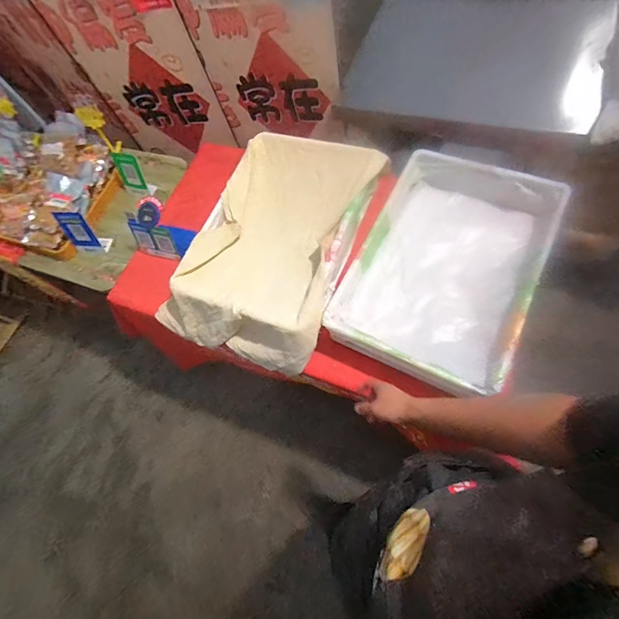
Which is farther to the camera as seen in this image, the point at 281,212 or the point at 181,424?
the point at 181,424

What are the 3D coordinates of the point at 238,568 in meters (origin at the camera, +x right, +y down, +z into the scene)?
(-0.292, 1.065, 1.471)

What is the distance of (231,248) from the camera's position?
1.136 meters

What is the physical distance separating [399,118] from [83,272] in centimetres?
126.2

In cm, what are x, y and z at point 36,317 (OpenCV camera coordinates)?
(-161.8, 5.0, 212.1)

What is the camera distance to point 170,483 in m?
1.680

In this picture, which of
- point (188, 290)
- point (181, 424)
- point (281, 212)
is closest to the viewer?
point (188, 290)

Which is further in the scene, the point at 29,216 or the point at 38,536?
the point at 38,536

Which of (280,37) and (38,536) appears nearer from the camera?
(280,37)

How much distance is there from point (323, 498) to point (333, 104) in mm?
1559

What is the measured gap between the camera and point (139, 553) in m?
1.614

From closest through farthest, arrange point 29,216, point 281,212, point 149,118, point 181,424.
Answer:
point 281,212 → point 29,216 → point 149,118 → point 181,424

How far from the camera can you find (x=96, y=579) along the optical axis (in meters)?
1.581

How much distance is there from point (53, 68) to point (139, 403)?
1547 millimetres

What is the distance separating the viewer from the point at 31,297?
6.462ft

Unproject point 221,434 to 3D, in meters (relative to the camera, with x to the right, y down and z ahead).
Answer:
(-0.430, 0.611, 1.756)

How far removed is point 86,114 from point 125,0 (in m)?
0.384

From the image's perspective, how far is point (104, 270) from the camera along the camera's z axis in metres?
1.265

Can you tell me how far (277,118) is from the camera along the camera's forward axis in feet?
4.813

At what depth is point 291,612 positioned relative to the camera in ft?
4.517

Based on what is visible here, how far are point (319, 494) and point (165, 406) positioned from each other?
88.9 centimetres

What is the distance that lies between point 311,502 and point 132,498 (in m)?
0.860

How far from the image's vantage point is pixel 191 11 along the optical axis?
115.2 centimetres
